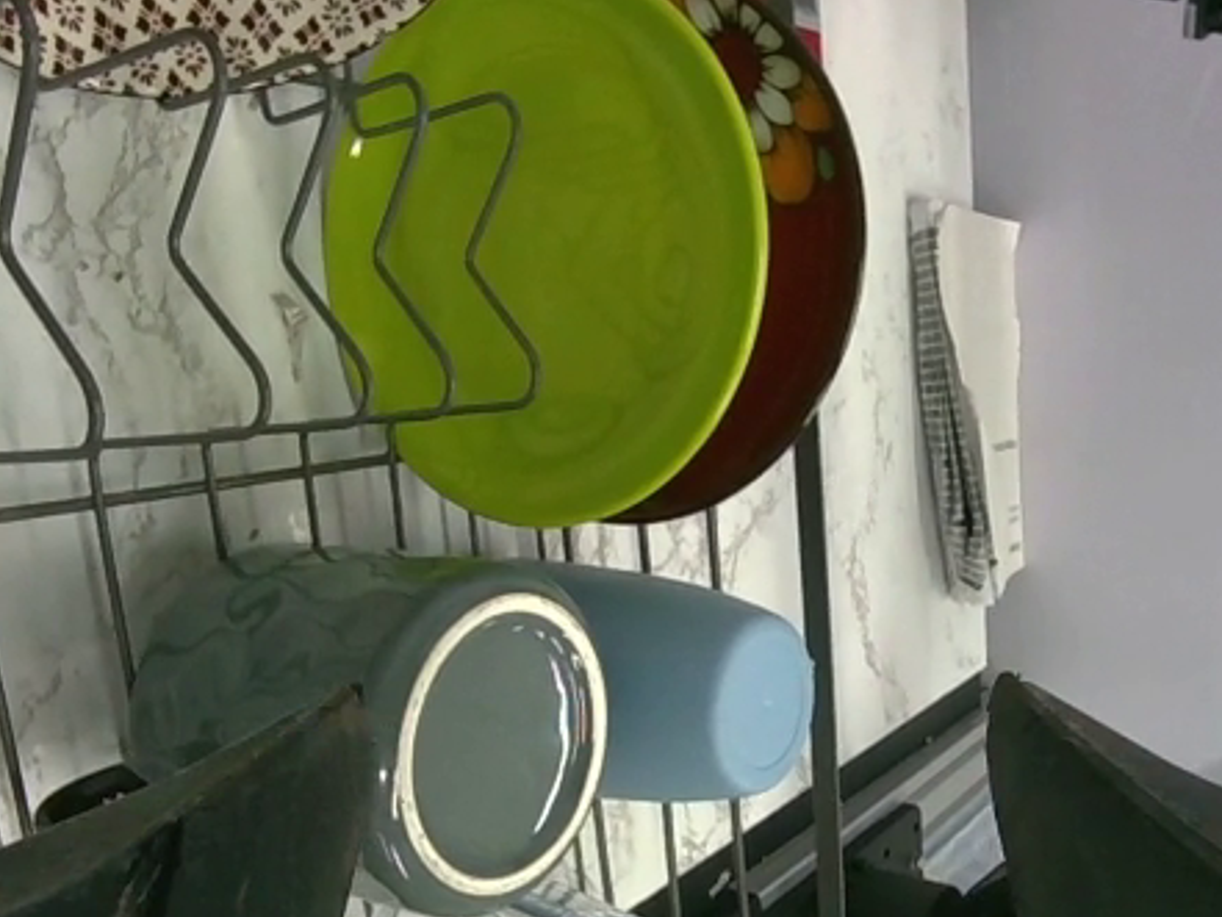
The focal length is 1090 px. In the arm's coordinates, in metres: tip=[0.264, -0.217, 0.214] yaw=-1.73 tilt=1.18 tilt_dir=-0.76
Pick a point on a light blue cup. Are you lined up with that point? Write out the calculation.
Light blue cup: at (707, 669)
Where the gripper would land if lowered vertically: (33, 649)
Error right in the picture ≈ 0.122 m
Error up in the picture ≈ -0.008 m
Picture right, in the arm's axes = (cos(yaw), sin(yaw)) = (cos(-1.73), sin(-1.73)) = (-0.159, -0.987)
Picture up, in the arm's axes = (-sin(yaw), cos(yaw)) = (0.987, -0.159)
Move = error right * picture right + error up * picture up = 0.122 * (-0.159, -0.987) + (-0.008) * (0.987, -0.159) = (-0.027, -0.119) m
Goal = tip + move = (0.264, -0.217) + (-0.027, -0.119) = (0.237, -0.336) m
Distance to move = sqrt((-0.027)^2 + (-0.119)^2) = 0.122 m
Lined up (within 0.02 m)? 0.122 >= 0.02, so no
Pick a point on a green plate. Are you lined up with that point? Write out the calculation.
Green plate: at (622, 250)
Where the gripper would land if lowered vertically: (33, 649)
Error right in the picture ≈ 0.100 m
Error up in the picture ≈ 0.102 m
Picture right, in the arm's axes = (cos(yaw), sin(yaw)) = (cos(-1.73), sin(-1.73)) = (-0.159, -0.987)
Picture up, in the arm's axes = (-sin(yaw), cos(yaw)) = (0.987, -0.159)
Move = error right * picture right + error up * picture up = 0.100 * (-0.159, -0.987) + 0.102 * (0.987, -0.159) = (0.085, -0.115) m
Goal = tip + move = (0.264, -0.217) + (0.085, -0.115) = (0.349, -0.332) m
Distance to move = sqrt(0.085^2 + (-0.115)^2) = 0.143 m
Lined up (within 0.02 m)? 0.143 >= 0.02, so no
